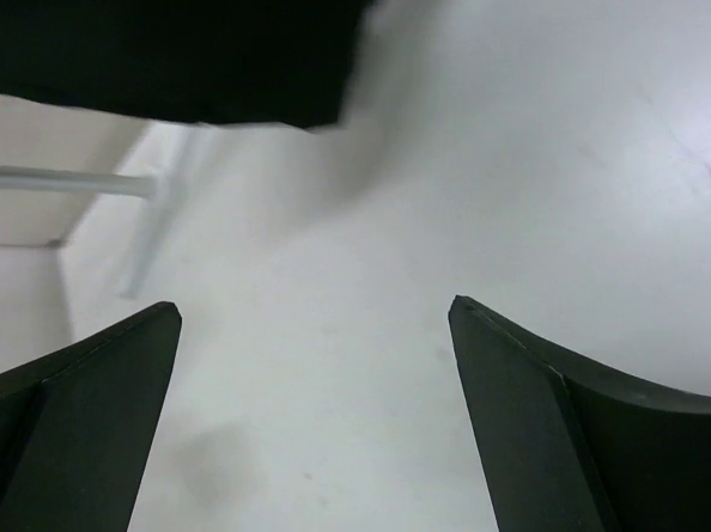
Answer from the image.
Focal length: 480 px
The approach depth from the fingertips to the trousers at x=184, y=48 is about 0.156 metres.
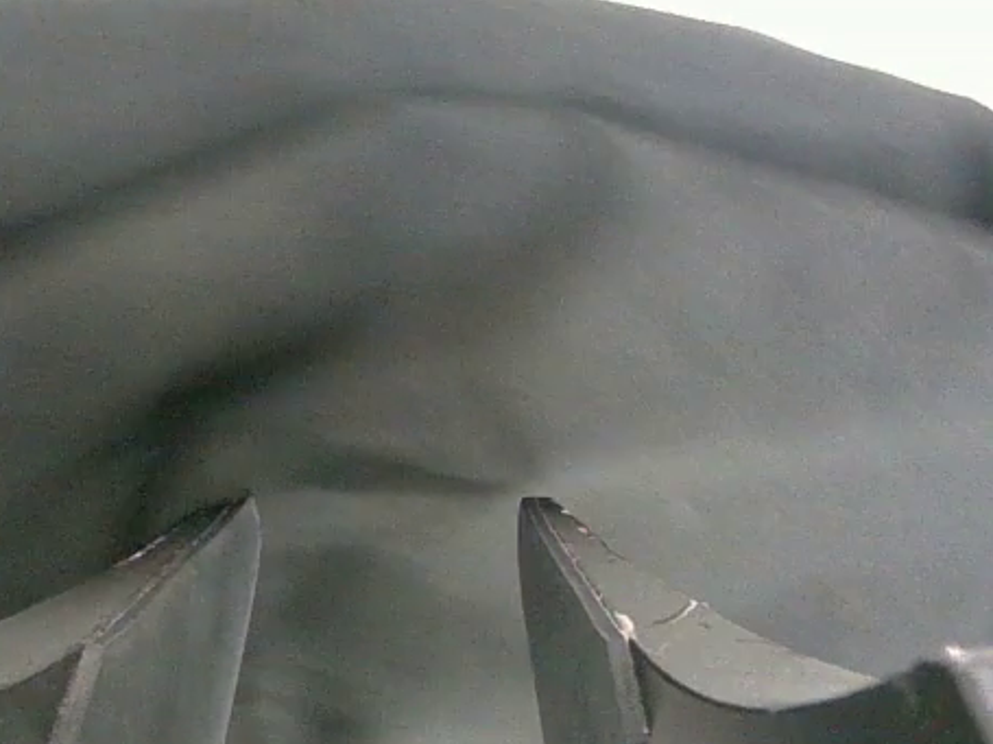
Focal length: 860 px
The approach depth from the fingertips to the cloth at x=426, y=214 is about 0.034 metres.
